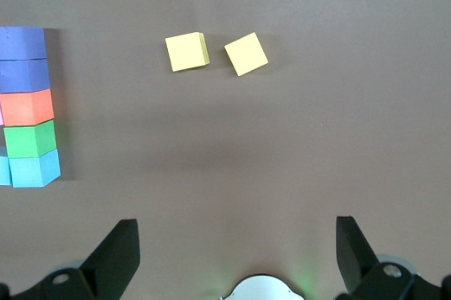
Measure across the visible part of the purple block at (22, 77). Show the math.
Real size ≈ 5.8 cm
Opposite edges: (22, 60), (23, 91)
Size in pixels = √((23 − 22)² + (91 − 60)²) = 31 px
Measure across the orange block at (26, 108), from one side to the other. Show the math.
Real size ≈ 6.3 cm
Opposite edges: (25, 93), (28, 125)
Size in pixels = √((28 − 25)² + (125 − 93)²) = 32 px
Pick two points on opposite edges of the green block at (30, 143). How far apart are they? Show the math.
Real size ≈ 6.1 cm
Opposite edges: (28, 126), (33, 157)
Size in pixels = √((33 − 28)² + (157 − 126)²) = 31 px
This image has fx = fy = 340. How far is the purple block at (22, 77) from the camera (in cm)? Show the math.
Distance = focal length × real size ÷ size in pixels = 340 × 5.8 ÷ 31 = 63.6 cm
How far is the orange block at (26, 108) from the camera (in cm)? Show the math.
Distance = focal length × real size ÷ size in pixels = 340 × 6.3 ÷ 32 = 66.9 cm
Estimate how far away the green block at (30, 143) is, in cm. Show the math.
Distance = focal length × real size ÷ size in pixels = 340 × 6.1 ÷ 31 = 66.9 cm
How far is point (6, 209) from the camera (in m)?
0.726
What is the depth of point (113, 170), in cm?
70.8
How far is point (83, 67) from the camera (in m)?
0.673
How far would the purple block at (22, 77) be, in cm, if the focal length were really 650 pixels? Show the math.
Distance = focal length × real size ÷ size in pixels = 650 × 5.8 ÷ 31 = 121.6 cm
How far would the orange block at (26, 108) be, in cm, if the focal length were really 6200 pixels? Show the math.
Distance = focal length × real size ÷ size in pixels = 6200 × 6.3 ÷ 32 = 1220.6 cm
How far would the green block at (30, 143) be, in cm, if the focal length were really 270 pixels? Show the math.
Distance = focal length × real size ÷ size in pixels = 270 × 6.1 ÷ 31 = 53.1 cm
